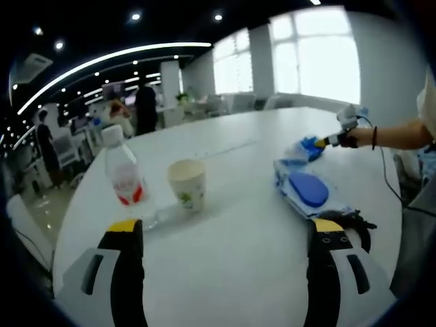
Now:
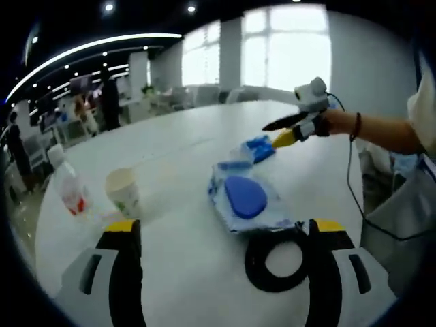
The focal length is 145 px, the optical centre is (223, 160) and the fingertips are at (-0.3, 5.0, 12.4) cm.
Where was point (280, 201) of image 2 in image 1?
[338, 192]
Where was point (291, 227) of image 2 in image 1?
[352, 213]
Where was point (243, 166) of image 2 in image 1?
[300, 163]
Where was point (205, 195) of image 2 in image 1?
[269, 189]
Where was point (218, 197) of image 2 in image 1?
[286, 188]
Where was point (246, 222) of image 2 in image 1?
[317, 209]
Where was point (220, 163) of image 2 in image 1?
[281, 160]
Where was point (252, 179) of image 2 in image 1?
[311, 174]
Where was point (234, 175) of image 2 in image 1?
[294, 171]
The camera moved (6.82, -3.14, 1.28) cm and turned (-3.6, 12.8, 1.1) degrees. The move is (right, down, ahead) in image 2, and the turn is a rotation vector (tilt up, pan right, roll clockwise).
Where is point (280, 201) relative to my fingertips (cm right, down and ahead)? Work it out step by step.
Match in image 1: (338, 192)
Lens distortion: too large to triangulate
Estimated depth ~ 24.8 cm
Right of the camera ~ 10.5 cm
Down from the camera ~ 7.7 cm
Offset = (right, down, depth) - fingertips = (10.5, 7.7, 24.8) - (-0.3, 5.0, 12.4) = (10.8, 2.7, 12.4) cm
Between the fingers? no
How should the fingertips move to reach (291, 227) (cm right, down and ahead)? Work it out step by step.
Match in image 1: (352, 213)
Lens distortion: too large to triangulate
Estimated depth ~ 18.4 cm
Right of the camera ~ 10.3 cm
Down from the camera ~ 10.2 cm
Offset = (right, down, depth) - fingertips = (10.3, 10.2, 18.4) - (-0.3, 5.0, 12.4) = (10.6, 5.2, 6.0) cm
Between the fingers? no
